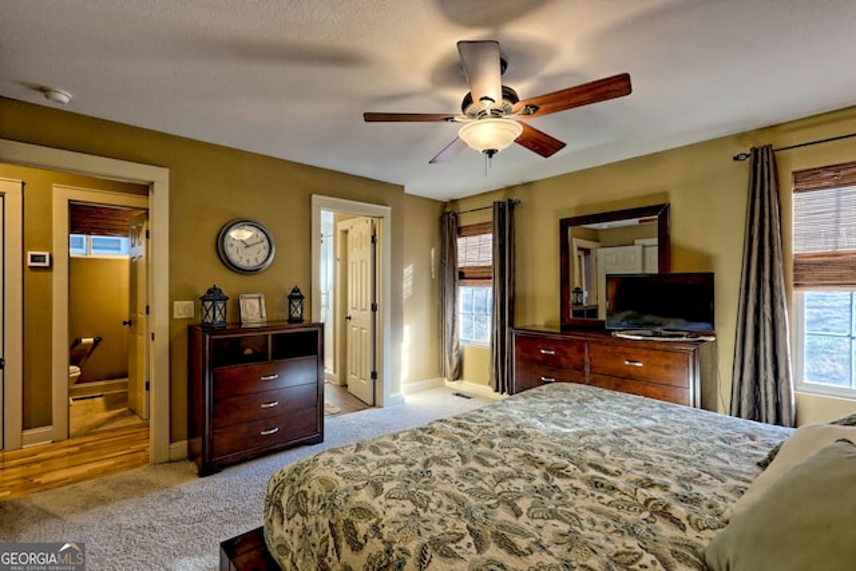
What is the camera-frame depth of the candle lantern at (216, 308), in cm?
312.9
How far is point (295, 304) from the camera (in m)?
3.58
